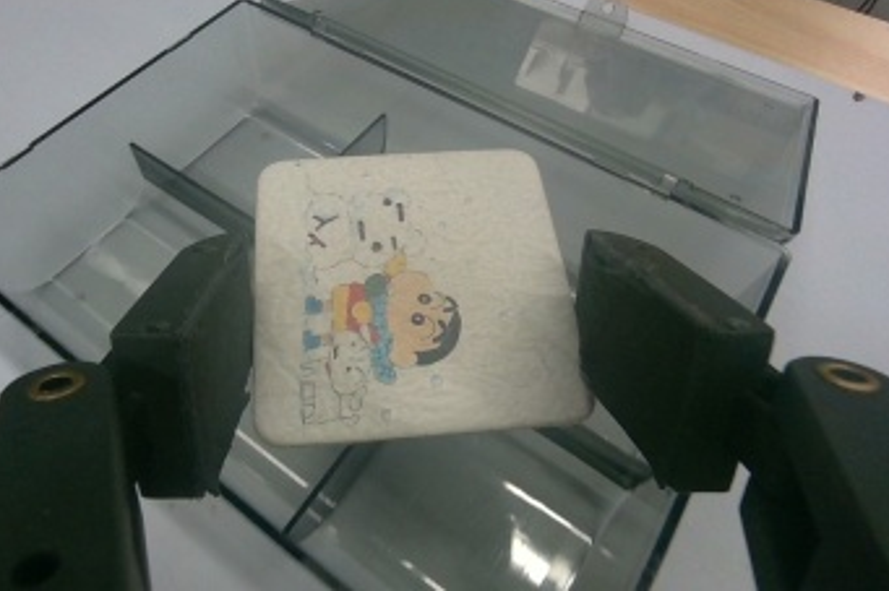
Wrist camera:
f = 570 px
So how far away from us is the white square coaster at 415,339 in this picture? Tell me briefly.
The depth of the white square coaster at 415,339 is 0.089 m.
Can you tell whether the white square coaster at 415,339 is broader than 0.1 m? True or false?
false
